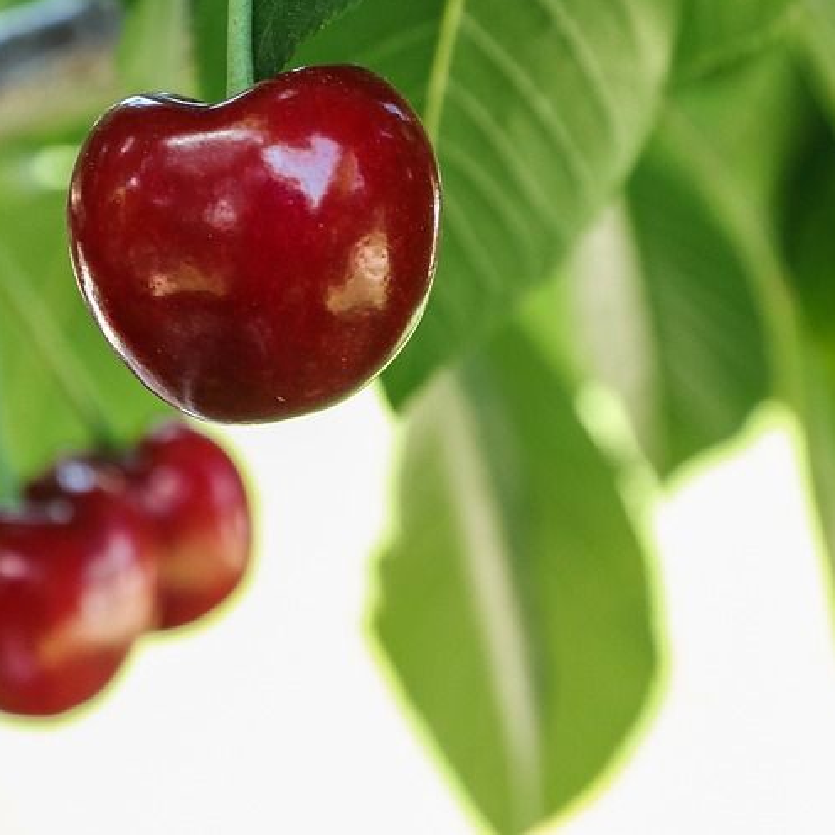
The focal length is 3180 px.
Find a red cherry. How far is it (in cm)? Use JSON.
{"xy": [258, 241], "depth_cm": 19.5}
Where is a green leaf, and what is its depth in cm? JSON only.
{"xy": [536, 37], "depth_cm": 26.7}
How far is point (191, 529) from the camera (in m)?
0.327
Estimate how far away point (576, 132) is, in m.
0.270
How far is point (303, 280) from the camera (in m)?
0.195
